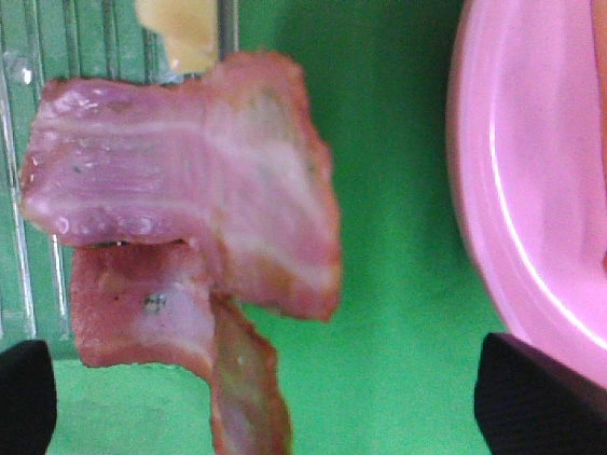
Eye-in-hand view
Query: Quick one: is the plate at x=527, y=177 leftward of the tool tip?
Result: no
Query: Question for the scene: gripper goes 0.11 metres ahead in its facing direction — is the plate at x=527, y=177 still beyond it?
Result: no
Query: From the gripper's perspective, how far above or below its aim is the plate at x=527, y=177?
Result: 0.033 metres up
